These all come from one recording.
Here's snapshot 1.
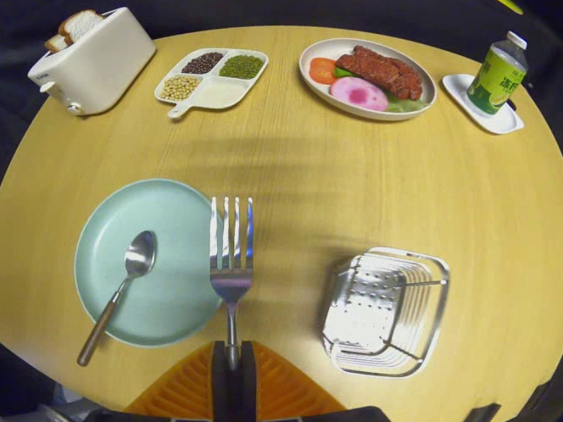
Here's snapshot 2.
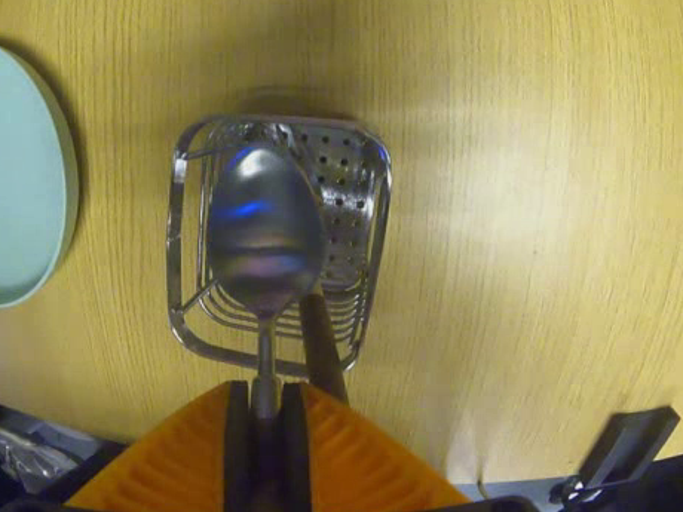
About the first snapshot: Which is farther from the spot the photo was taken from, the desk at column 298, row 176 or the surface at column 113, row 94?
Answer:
The surface at column 113, row 94.
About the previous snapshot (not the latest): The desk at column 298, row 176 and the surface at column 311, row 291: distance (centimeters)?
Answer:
14.3 cm.
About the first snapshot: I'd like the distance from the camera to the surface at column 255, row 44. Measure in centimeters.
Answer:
42.7 cm.
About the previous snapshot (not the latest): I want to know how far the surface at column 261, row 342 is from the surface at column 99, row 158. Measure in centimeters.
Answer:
36.7 cm.
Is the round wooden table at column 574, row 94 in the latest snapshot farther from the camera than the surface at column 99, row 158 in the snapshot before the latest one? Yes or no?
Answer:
No.
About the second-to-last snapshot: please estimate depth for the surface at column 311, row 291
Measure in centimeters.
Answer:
26.0 cm.
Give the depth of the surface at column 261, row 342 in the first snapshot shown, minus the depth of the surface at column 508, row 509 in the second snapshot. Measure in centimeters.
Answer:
16.9 cm.
